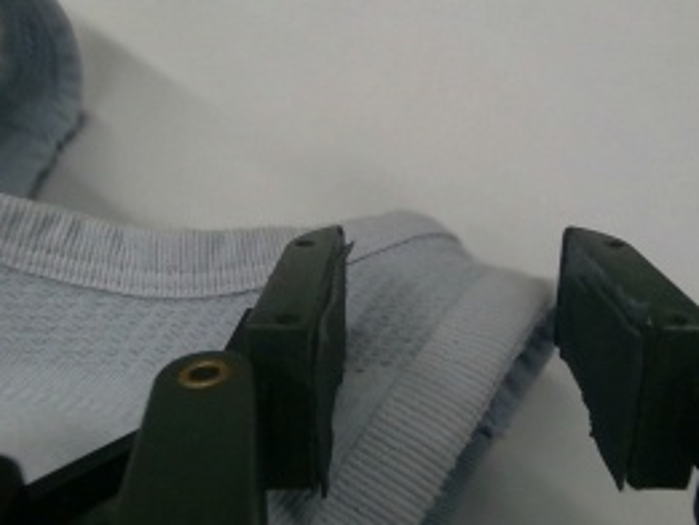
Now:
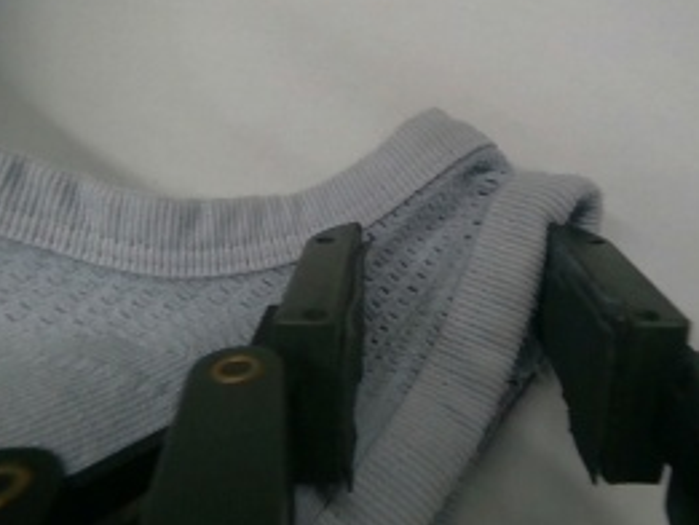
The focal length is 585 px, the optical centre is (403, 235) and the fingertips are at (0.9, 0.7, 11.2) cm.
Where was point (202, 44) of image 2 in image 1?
[243, 183]
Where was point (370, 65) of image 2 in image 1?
[378, 192]
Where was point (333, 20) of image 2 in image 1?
[346, 159]
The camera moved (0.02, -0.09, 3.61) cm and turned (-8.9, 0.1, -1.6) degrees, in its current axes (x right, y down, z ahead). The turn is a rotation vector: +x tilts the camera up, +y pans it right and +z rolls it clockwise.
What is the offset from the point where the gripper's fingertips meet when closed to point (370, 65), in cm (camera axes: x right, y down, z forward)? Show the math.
In image 1: (378, 192)
Lens distortion: small
With the camera's turn undone = (378, 192) rotated by (8.9, -0.1, 1.6) degrees = (379, 98)
Parallax in y = 98 - 65 = 33 px
Pixels from centre = 98 - 235 = -137 px
Depth = (focal length * move down - pixels from centre * move ahead) / parallax = (585 * (-0.09) - (-137) * 3.61) / 33 = (-52.65 - (-494.57)) / 33 = 441.92 / 33 = 13.4 cm
Right of the camera = (x - centre x) * depth / focal length = (370 - 403) * 13.4 / 585 = -0.8 cm
Down from the camera = (y - centre y) * depth / focal length = (65 - 235) * 13.4 / 585 = -3.9 cm
Offset = (right, down, depth) - fingertips = (-0.8, -3.9, 13.4) - (0.9, 0.7, 11.2) = (-1.7, -4.6, 2.2) cm
Would closing now pinch that exact spot? no
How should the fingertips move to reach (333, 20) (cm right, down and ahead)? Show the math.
In image 1: (346, 159)
Lens distortion: small
With the camera's turn undone = (346, 159) rotated by (8.9, -0.1, 1.6) degrees = (347, 62)
Parallax in y = 62 - 20 = 42 px
Pixels from centre = 62 - 235 = -173 px
Depth = (focal length * move down - pixels from centre * move ahead) / parallax = (585 * (-0.09) - (-173) * 3.61) / 42 = (-52.65 - (-624.53)) / 42 = 571.88 / 42 = 13.6 cm
Right of the camera = (x - centre x) * depth / focal length = (333 - 403) * 13.6 / 585 = -1.6 cm
Down from the camera = (y - centre y) * depth / focal length = (20 - 235) * 13.6 / 585 = -5.0 cm
Offset = (right, down, depth) - fingertips = (-1.6, -5.0, 13.6) - (0.9, 0.7, 11.2) = (-2.5, -5.7, 2.4) cm
Would closing now pinch that exact spot? no
